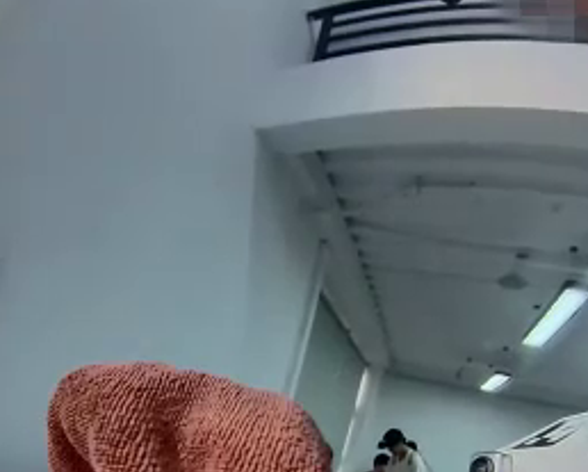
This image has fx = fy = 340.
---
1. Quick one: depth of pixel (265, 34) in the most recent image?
1.80 metres
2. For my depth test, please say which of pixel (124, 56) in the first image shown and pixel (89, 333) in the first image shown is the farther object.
pixel (124, 56) in the first image shown
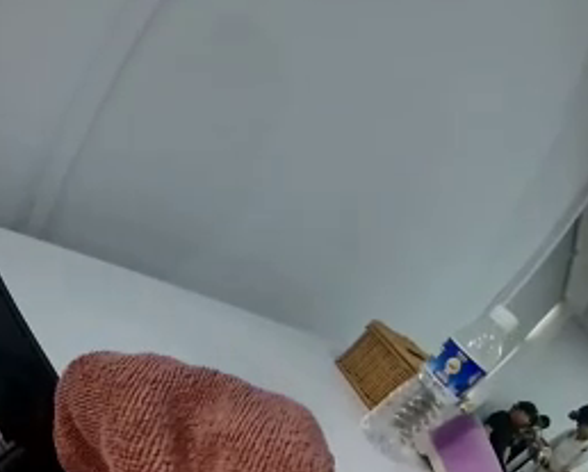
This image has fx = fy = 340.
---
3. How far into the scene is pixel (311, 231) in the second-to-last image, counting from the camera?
2.39 metres
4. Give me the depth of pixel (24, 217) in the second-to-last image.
0.68 metres
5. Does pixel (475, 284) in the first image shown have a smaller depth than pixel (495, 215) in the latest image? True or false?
false
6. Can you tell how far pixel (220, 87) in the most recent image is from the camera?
0.46 metres
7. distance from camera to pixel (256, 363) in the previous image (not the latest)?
1.74 metres
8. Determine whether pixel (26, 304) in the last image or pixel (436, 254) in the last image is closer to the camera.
pixel (26, 304) in the last image
